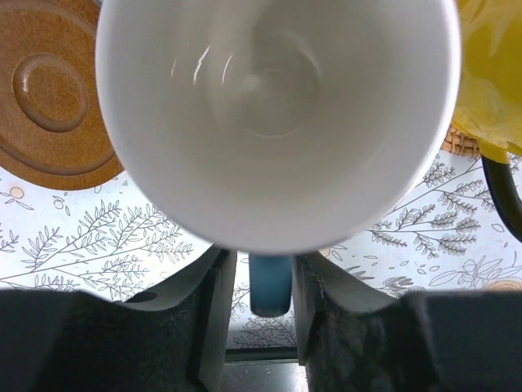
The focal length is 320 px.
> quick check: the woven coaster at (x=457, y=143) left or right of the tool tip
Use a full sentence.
To grasp the woven coaster at (x=457, y=143), the jaws have to slide right.
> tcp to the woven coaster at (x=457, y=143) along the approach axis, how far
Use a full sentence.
The gripper's remaining advance to be level with the woven coaster at (x=457, y=143) is 6.0 centimeters.
